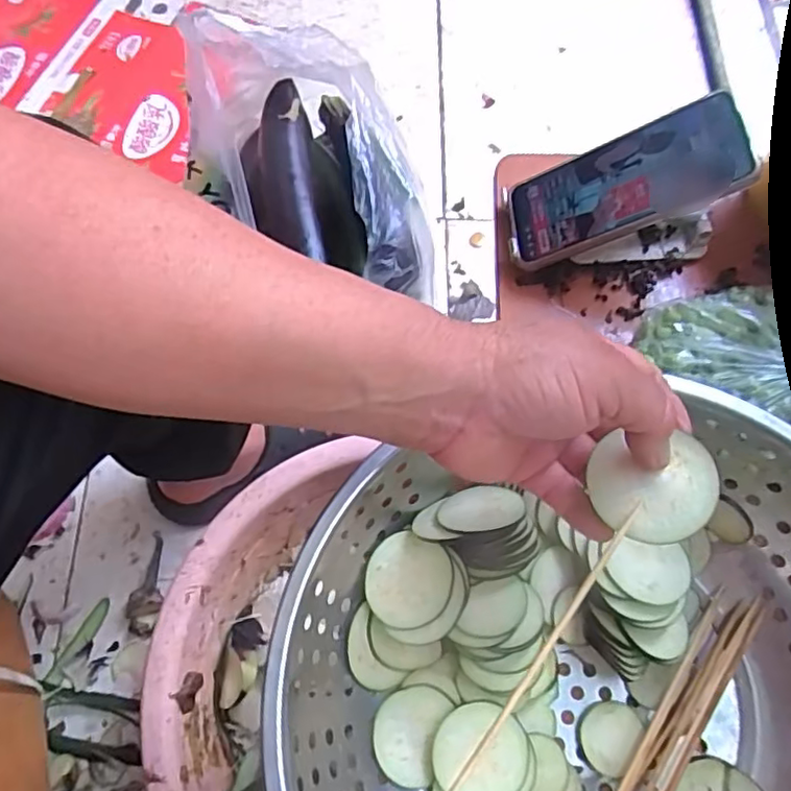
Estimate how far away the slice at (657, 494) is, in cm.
28.3
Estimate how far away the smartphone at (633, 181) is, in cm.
45.4
